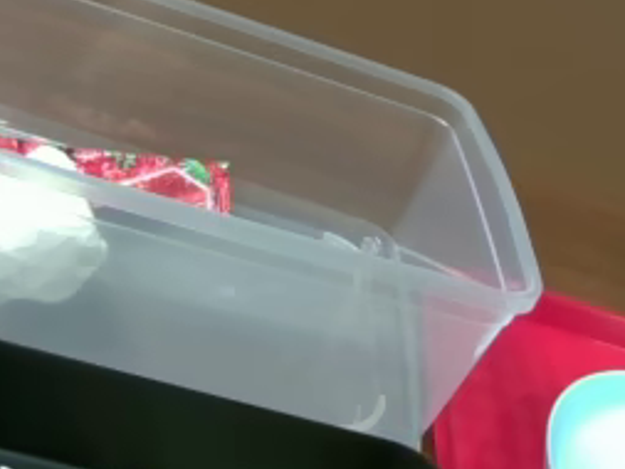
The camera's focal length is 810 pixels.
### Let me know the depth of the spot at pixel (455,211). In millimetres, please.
369

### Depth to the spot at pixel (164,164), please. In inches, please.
16.9

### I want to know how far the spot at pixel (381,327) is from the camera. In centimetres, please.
28.0

